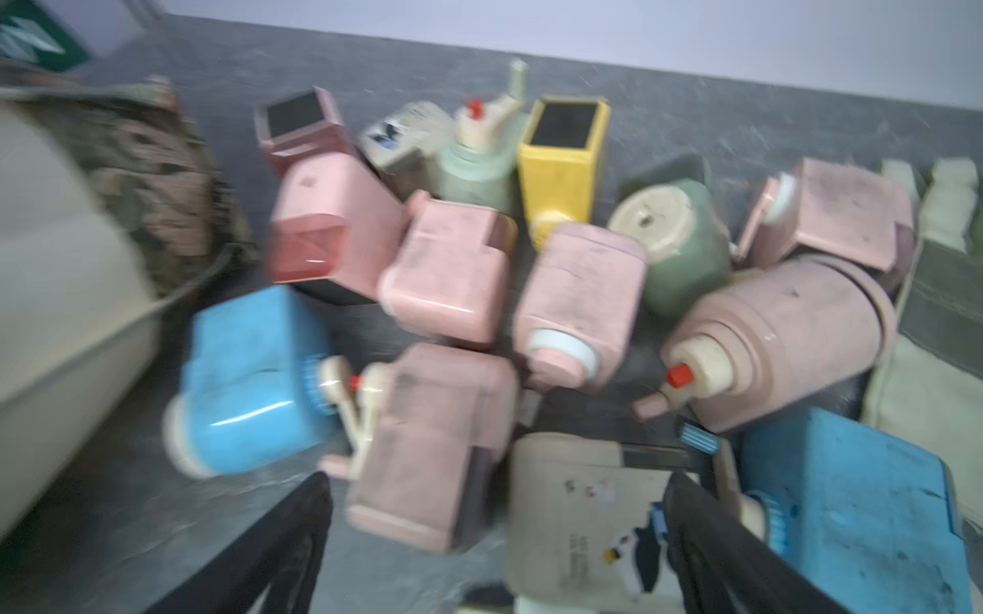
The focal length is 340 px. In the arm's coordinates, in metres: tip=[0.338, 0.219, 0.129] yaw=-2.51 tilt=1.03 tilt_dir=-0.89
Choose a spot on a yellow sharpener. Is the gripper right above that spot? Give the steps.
Yellow sharpener: pixel (561, 146)
Going straight down, the gripper lands at: (505, 512)
Offset right in the picture ≈ 0.037 m
Offset up in the picture ≈ 0.170 m
Picture right, in the arm's axes = (cos(yaw), sin(yaw)) = (cos(-2.51), sin(-2.51)) = (-0.807, -0.590)
Picture up, in the arm's axes = (-sin(yaw), cos(yaw)) = (0.590, -0.807)
Move = offset right · picture right + offset up · picture up = 0.037 · (-0.807, -0.590) + 0.170 · (0.590, -0.807) = (0.070, -0.159) m
Target = tip + move = (0.338, 0.219) + (0.070, -0.159) = (0.408, 0.060) m
Length of the move = √(0.070² + (-0.159)²) = 0.174 m
Lined up (within 0.02 m)? 0.174 ≥ 0.02, so no
